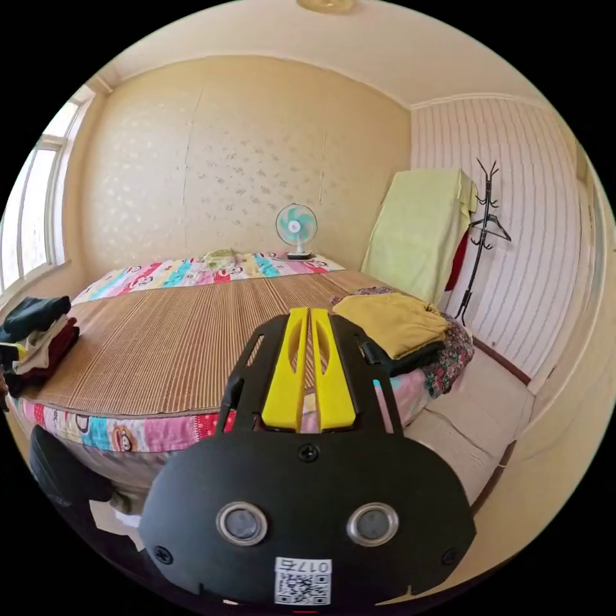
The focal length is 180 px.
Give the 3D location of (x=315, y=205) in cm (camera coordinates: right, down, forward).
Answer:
(9.2, -123.1, 182.2)

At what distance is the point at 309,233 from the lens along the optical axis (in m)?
1.608

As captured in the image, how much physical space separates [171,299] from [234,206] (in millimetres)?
1257

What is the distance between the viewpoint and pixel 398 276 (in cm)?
193.2

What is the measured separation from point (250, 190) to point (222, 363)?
5.853 feet

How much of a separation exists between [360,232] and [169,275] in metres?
2.188

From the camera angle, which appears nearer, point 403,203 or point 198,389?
point 198,389

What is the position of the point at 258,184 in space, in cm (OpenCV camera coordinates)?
(-49.7, -132.8, 152.1)

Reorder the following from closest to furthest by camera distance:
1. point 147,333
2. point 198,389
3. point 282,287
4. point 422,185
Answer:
1. point 198,389
2. point 147,333
3. point 282,287
4. point 422,185

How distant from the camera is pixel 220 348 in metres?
0.522

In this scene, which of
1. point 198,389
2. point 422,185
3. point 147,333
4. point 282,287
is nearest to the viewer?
point 198,389

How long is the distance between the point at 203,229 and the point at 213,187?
440mm

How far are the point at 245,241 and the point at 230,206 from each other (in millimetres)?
408

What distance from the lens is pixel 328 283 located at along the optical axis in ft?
3.643

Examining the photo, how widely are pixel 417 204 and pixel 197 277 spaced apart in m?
2.298

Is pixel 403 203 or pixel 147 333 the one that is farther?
pixel 403 203

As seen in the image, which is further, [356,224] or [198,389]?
[356,224]

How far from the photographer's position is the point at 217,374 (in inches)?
16.87

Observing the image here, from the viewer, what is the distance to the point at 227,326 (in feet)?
2.084

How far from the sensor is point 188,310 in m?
0.717

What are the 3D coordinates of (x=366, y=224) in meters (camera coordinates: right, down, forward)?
(0.789, -1.191, 2.134)

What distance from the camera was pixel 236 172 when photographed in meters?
1.384

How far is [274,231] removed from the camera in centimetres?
182.9
